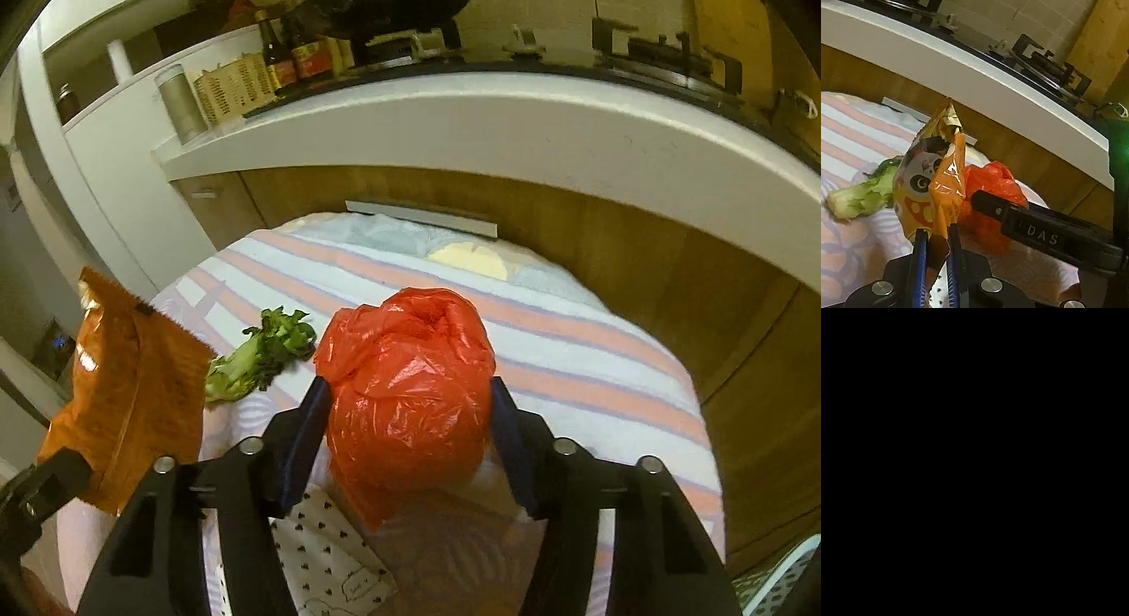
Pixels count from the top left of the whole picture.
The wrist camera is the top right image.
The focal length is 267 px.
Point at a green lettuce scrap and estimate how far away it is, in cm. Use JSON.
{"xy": [859, 197], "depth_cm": 20.4}
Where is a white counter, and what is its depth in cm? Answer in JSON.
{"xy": [851, 13], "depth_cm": 29.7}
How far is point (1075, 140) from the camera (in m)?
0.344
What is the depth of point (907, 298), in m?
0.075
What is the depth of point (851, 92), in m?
0.361
